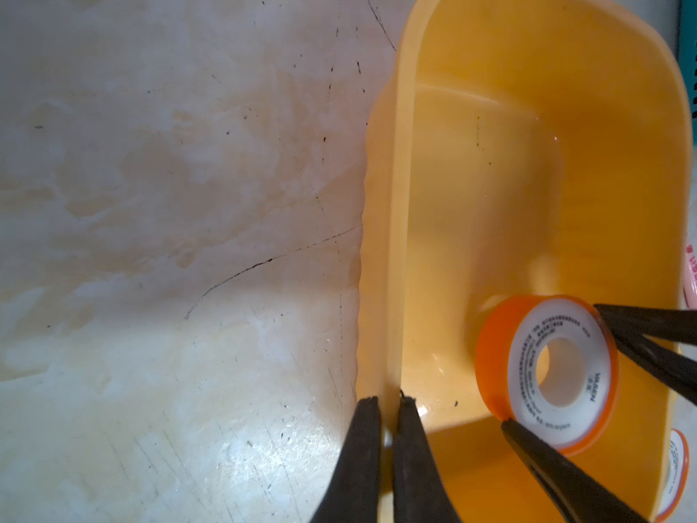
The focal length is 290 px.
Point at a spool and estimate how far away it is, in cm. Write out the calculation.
Pixel: (554, 336)
Endpoints: (519, 421), (584, 302)
Size in pixels = √((584 − 519)² + (421 − 302)²) = 136 px
True size ≈ 6.8 cm
Distance = focal length × true size ÷ size in pixels = 290 × 6.8 ÷ 136 = 14.5 cm
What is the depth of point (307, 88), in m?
0.130
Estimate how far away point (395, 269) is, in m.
0.089
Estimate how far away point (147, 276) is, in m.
0.112
